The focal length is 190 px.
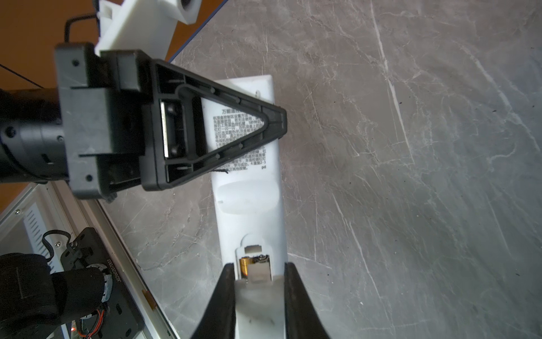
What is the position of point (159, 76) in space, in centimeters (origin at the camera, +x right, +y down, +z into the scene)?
(-5.6, -4.4, 10.1)

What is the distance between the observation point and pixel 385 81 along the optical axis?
0.993 feet

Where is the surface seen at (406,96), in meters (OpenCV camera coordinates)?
(0.216, -0.095, 0.287)

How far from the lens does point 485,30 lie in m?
0.29

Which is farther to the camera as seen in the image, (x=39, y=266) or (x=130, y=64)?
(x=39, y=266)

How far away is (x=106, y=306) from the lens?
0.944ft

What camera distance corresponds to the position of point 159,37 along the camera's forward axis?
132 millimetres

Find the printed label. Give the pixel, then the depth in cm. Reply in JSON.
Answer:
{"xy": [252, 158], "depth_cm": 12.6}

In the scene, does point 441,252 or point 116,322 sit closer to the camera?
point 441,252

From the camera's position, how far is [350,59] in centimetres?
33.0

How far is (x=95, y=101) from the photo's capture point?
0.08 m

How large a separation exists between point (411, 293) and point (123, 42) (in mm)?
343

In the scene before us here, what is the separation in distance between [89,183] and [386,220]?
0.29 metres

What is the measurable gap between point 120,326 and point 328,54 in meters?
0.53

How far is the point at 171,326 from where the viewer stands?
0.27 m

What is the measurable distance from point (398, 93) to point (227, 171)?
11.98 inches

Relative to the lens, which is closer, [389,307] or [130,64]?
[130,64]

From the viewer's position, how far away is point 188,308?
270 mm
